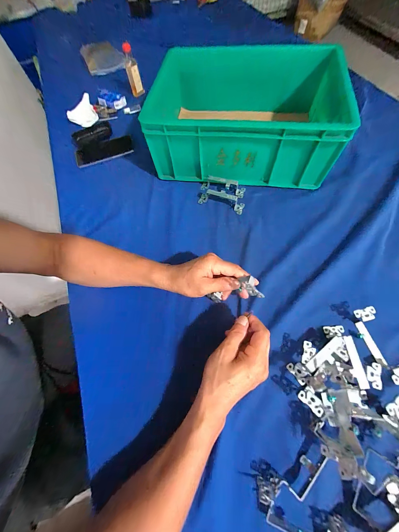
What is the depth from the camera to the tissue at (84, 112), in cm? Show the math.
Edges: (89, 95), (67, 118)
Real span across the view: about 9.5 cm
Apparent span = sqrt((89 - 67)^2 + (118 - 95)^2) = 32 px
Focal length: about 200 px
Distance = focal length * real span / apparent span = 200 * 9.5 / 32 = 59.4 cm
